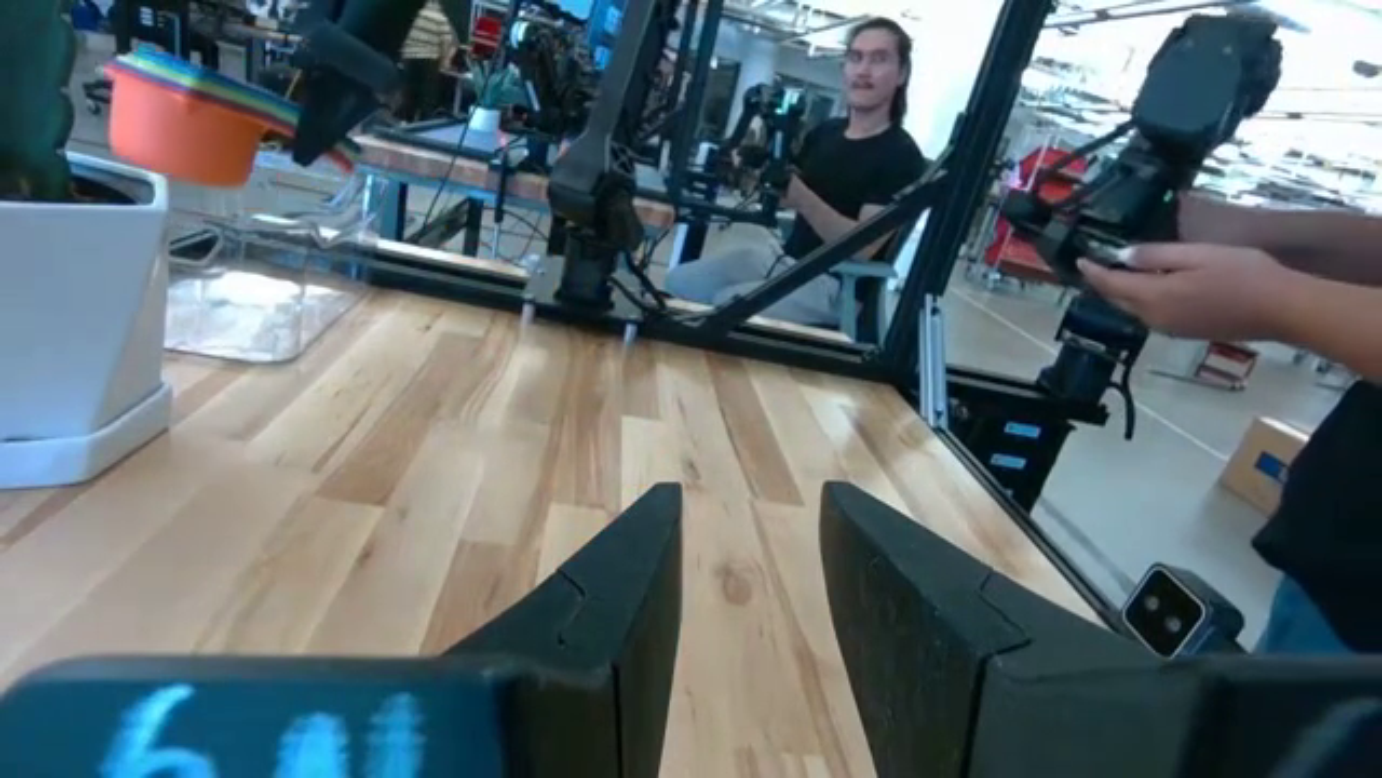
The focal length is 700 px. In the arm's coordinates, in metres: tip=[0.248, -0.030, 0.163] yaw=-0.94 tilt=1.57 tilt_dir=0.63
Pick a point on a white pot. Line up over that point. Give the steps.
White pot: pixel (83, 269)
Where the gripper would land: below the picture
Gap right in the picture ~ -0.278 m
Gap up in the picture ~ 0.213 m
Picture right, in the arm's axes = (cos(yaw), sin(yaw)) = (cos(-0.94), sin(-0.94)) = (0.590, -0.808)
Picture up, in the arm's axes = (-sin(yaw), cos(yaw)) = (0.808, 0.590)
Move = gap right * picture right + gap up * picture up = -0.278 * (0.590, -0.808) + 0.213 * (0.808, 0.590) = (0.008, 0.350) m
Goal = tip + move = (0.248, -0.030) + (0.008, 0.350) = (0.256, 0.320) m
Distance to move = sqrt(0.008**2 + 0.350**2) = 0.350 m
Lined up before the move (within 0.02 m)? 0.350 >= 0.02, so no
